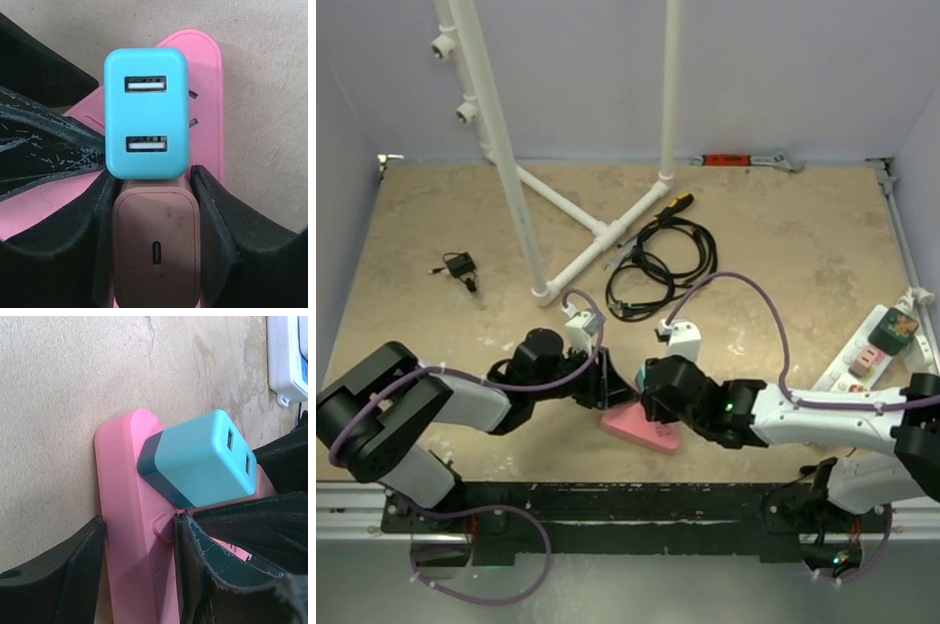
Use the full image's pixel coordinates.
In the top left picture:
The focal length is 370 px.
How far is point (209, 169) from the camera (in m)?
0.151
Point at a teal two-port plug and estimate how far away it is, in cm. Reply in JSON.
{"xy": [146, 113], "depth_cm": 11.0}
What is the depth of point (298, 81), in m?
0.173
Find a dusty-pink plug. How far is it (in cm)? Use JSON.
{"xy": [156, 239], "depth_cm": 11.3}
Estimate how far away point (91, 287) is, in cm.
8.6
